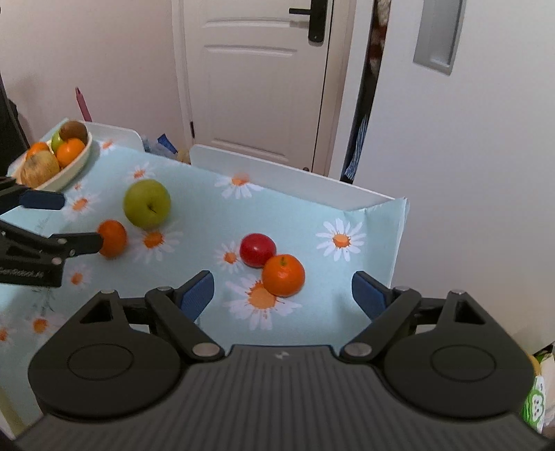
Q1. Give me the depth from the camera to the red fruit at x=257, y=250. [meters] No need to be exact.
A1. 0.23 meters.

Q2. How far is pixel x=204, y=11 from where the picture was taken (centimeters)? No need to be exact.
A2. 93 centimeters.

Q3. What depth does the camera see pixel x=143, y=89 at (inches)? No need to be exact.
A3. 42 inches.

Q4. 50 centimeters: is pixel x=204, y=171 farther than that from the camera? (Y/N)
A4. N.

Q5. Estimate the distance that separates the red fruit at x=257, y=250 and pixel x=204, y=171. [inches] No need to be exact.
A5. 6 inches.

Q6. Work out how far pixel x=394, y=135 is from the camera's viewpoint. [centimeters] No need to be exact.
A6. 28 centimeters.

